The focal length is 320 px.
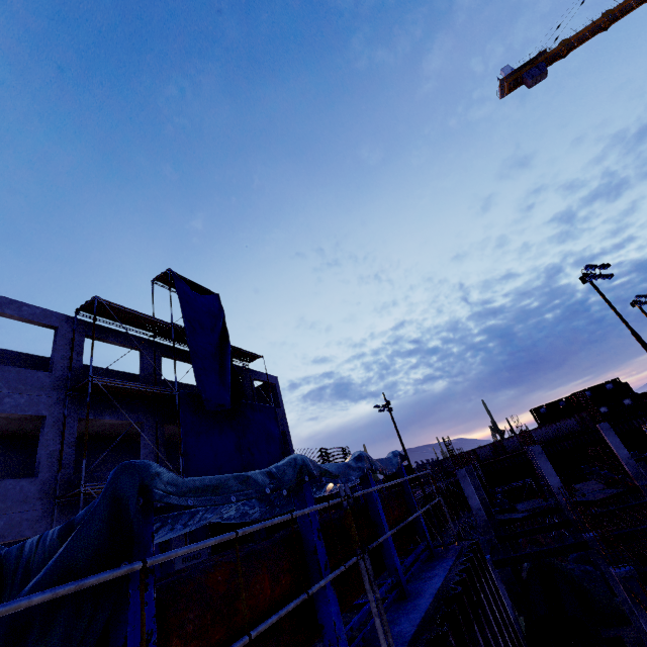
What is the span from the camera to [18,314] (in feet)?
43.0

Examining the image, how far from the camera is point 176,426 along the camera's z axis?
17.4 meters

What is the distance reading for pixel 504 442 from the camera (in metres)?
48.3

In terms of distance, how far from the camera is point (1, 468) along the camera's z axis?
13.6m

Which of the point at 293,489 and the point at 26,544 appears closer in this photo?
the point at 26,544

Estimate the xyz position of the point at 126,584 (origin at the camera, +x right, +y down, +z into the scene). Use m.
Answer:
(-1.02, 1.36, 1.68)

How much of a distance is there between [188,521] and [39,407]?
41.8 ft

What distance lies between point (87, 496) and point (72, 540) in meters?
14.0

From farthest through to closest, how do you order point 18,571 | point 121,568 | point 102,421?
1. point 102,421
2. point 18,571
3. point 121,568

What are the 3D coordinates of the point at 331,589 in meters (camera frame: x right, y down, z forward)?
(0.07, 2.46, 2.99)

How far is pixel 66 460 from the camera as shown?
40.1 feet

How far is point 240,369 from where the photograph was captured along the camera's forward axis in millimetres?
24078

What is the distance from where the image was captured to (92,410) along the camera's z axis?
1384 cm

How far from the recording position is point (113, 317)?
53.0 ft

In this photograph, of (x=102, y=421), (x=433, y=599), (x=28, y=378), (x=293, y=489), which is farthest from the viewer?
(x=102, y=421)

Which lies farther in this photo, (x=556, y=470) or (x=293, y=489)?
(x=556, y=470)

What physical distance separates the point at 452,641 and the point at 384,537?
1.00 meters

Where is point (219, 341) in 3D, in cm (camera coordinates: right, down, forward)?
(-653, 112, 2039)

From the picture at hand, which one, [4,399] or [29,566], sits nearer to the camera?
[29,566]

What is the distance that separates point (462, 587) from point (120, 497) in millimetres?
4557

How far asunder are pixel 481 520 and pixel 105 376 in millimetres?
25124

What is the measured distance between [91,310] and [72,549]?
1686cm

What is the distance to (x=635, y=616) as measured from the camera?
1347 cm
